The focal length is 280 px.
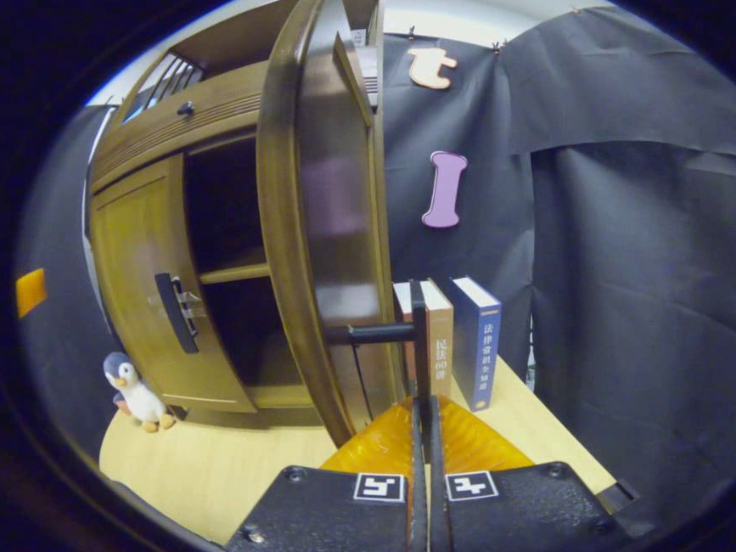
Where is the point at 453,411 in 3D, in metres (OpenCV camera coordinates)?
(0.038, 0.073, 0.110)

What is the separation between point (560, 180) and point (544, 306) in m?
0.544

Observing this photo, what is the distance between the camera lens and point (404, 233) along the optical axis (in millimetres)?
992

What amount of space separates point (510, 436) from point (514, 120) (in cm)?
115.1

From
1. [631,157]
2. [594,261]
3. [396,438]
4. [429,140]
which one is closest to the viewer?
[396,438]

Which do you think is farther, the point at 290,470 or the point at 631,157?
the point at 631,157

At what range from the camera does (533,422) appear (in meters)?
0.406

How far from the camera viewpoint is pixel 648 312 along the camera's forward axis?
35.9 centimetres

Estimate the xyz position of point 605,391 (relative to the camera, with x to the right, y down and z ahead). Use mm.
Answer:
(636, 361, 467)

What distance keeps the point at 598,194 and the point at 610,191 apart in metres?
0.040

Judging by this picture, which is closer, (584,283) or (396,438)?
(396,438)

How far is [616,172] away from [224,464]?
1161 millimetres

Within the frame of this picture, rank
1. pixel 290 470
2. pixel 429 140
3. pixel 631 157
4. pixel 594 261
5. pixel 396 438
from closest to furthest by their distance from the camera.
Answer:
1. pixel 290 470
2. pixel 396 438
3. pixel 631 157
4. pixel 594 261
5. pixel 429 140

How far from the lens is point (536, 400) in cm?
46.7

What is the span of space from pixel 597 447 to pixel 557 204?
923 mm

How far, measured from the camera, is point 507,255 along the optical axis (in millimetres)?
981

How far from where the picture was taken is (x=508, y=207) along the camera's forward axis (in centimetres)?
92.7

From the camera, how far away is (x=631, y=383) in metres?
0.383

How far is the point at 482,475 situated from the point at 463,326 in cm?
45.6

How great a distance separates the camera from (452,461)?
0.068 meters

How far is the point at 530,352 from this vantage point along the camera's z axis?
1088mm

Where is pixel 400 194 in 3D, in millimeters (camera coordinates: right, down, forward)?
(107, -335, 945)
